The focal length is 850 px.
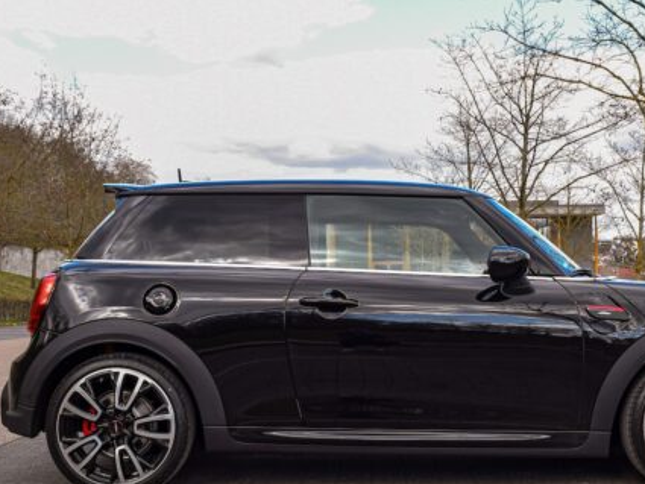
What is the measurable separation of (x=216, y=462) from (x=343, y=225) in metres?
1.76

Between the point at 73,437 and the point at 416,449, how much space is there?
1.76 m

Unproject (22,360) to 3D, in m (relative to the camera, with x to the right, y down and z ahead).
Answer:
(-1.54, 0.61, 4.62)

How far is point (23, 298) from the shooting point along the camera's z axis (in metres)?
41.9

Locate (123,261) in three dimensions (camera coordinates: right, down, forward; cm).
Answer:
(-105, 11, 470)

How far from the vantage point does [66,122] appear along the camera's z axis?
36.6 metres

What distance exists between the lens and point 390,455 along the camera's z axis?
4462 millimetres

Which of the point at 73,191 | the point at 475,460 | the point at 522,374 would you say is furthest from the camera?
the point at 73,191

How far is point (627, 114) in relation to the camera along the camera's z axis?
12.7 meters

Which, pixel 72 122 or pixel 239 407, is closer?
pixel 239 407

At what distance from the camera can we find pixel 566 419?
4214 mm

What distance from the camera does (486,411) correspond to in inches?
167

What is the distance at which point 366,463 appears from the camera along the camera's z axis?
5.17 metres

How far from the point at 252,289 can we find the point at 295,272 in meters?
0.23

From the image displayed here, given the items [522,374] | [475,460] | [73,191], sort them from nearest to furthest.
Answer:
[522,374] < [475,460] < [73,191]

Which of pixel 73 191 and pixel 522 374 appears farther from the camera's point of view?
pixel 73 191

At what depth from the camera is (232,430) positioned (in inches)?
174

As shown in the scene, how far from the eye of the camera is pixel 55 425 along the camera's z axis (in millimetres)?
4545

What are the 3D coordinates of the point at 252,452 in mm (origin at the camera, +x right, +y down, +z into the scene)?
(-359, 1102, 4505)

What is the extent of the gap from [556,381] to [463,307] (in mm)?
604

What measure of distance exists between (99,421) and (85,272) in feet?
2.54

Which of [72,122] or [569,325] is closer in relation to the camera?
[569,325]

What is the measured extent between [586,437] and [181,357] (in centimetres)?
211
